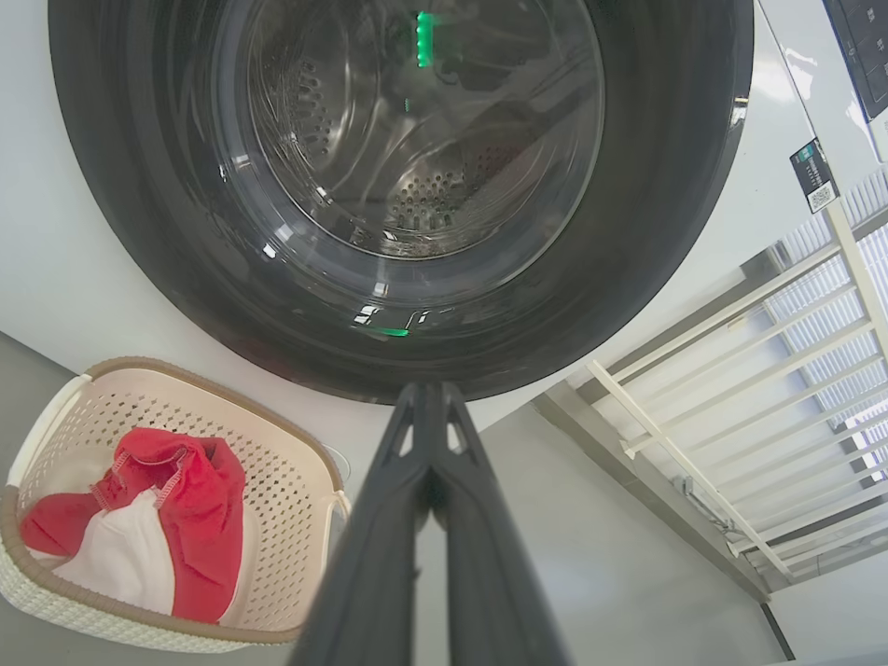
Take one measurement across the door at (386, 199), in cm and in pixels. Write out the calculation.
Actual size ≈ 48.1 cm
Endpoints: (96, 199), (717, 199)
Apparent size = 717 - 96 = 621 px
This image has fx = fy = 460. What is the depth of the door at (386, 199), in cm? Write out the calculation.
Depth = focal length * actual size / apparent size = 460 * 48.1 / 621 = 35.6 cm
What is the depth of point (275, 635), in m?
0.378
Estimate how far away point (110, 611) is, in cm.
30.6
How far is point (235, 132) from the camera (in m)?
0.379
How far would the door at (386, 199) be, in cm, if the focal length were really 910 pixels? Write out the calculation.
Depth = focal length * actual size / apparent size = 910 * 48.1 / 621 = 70.5 cm
